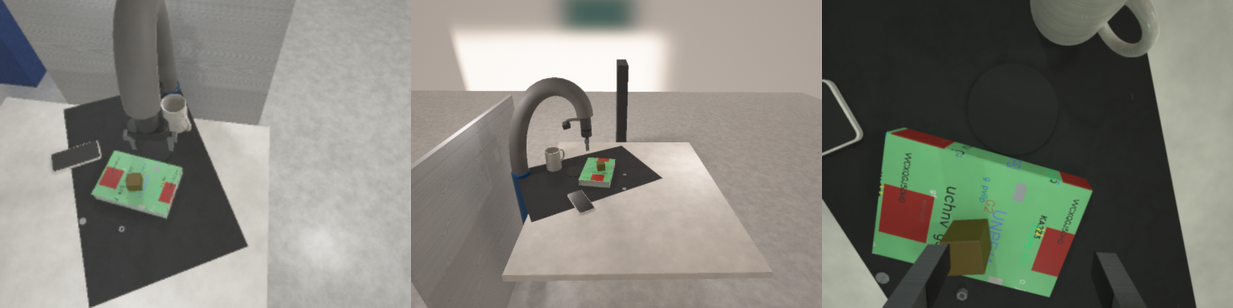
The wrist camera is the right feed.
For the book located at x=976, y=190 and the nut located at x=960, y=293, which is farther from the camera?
The nut sits farther back.
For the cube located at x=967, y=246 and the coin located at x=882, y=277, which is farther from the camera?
The coin sits farther back.
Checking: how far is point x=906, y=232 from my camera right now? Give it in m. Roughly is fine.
0.24 m.
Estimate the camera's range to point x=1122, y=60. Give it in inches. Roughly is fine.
It's 8 in away.
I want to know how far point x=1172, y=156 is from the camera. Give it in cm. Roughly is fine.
About 24 cm.
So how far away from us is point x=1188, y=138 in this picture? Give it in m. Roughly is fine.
Close to 0.23 m.
